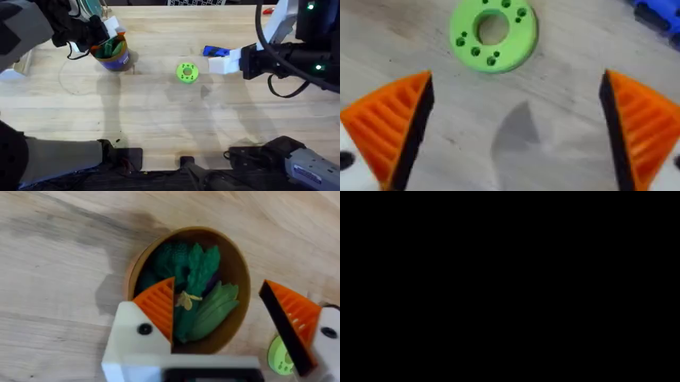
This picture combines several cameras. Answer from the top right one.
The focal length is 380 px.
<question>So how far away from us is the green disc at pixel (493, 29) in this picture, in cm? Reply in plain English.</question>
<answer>In this image, the depth of the green disc at pixel (493, 29) is roughly 38.9 centimeters.</answer>
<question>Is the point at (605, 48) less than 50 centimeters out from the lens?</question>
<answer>Yes</answer>
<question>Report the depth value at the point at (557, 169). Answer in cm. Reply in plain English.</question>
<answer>The estimated depth of the point at (557, 169) from the camera is 36.9 centimeters.</answer>
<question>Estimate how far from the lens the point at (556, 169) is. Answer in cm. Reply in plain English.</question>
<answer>The camera is separated from the point at (556, 169) by 36.9 centimeters.</answer>
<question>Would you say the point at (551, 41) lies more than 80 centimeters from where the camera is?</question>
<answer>No</answer>
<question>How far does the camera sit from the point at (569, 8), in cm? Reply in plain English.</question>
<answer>Seen from the camera, the point at (569, 8) lies at a depth of 37.9 centimeters.</answer>
